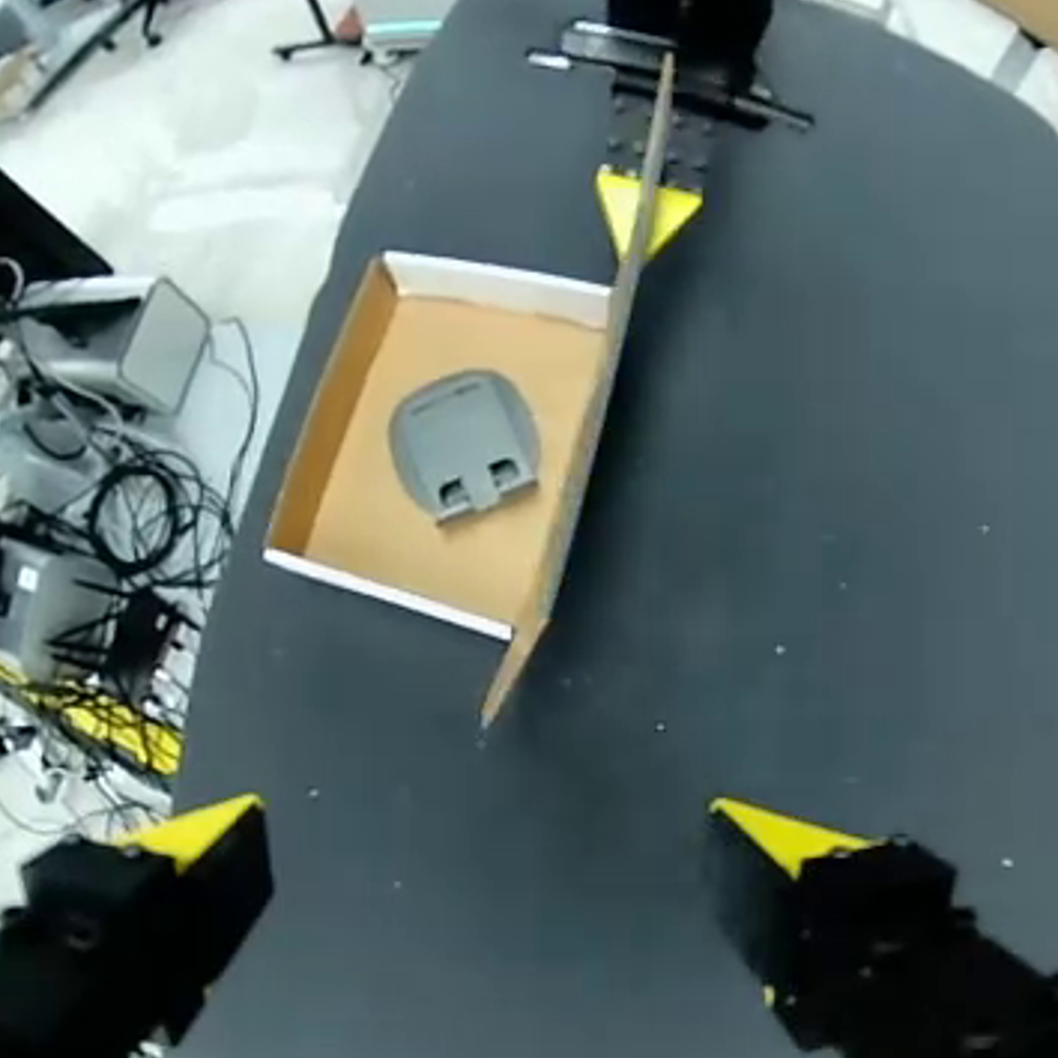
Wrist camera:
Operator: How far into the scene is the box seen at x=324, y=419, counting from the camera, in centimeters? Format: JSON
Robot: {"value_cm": 34.9}
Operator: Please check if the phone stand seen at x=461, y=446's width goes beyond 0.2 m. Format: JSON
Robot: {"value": false}
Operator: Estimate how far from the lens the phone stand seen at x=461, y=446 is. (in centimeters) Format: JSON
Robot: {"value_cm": 34.3}
